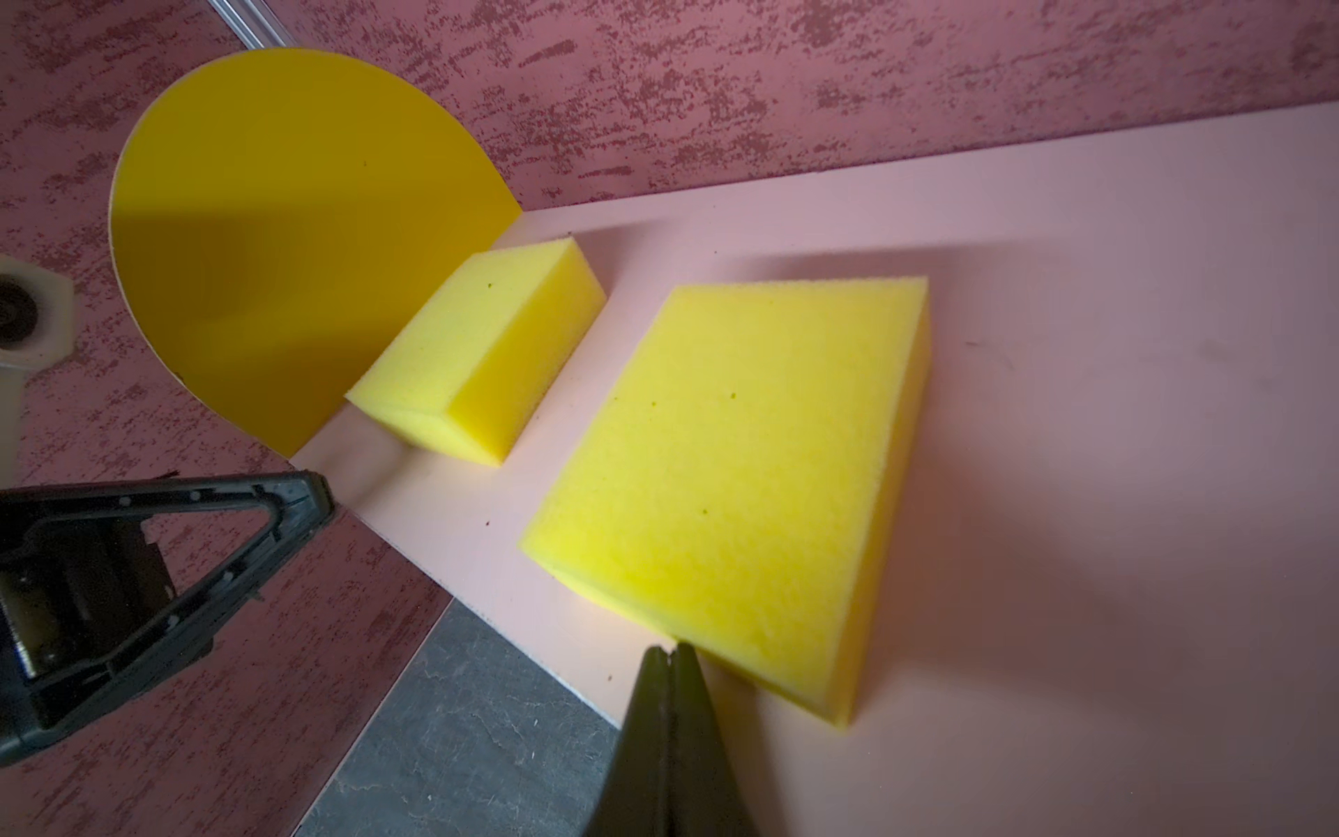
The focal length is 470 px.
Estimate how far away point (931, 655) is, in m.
0.086
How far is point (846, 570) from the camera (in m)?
0.076
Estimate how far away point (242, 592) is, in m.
0.149
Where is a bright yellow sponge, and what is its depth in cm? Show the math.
Position in the image: (713, 518)
Edges: (681, 638), (865, 280)
Size in pixels = √((865 − 681)² + (638 − 280)²) = 403 px
Actual size ≈ 8.4 cm
Distance from the camera = focal length × actual size / size in pixels = 470 × 8.4 / 403 = 9.8 cm
